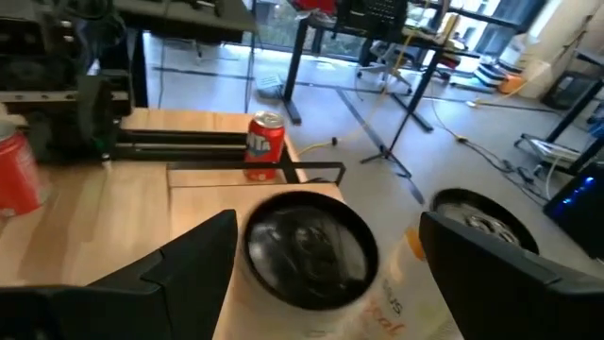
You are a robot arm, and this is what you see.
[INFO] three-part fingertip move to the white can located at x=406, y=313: right by 42 mm; down by 74 mm; forward by 30 mm
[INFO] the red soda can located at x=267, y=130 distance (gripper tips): 421 mm
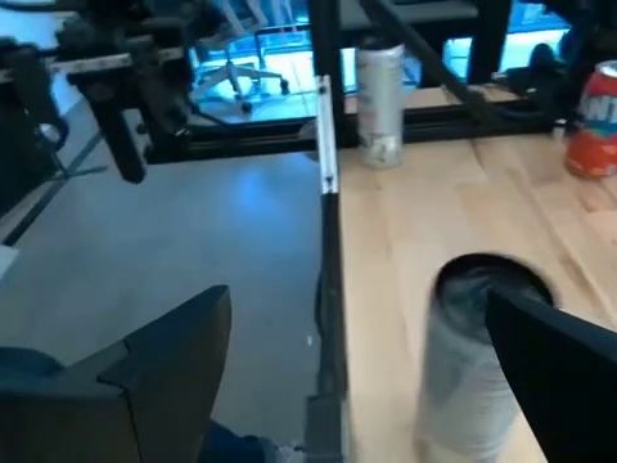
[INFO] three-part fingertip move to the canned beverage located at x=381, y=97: right by 48 mm; up by 31 mm; forward by 420 mm
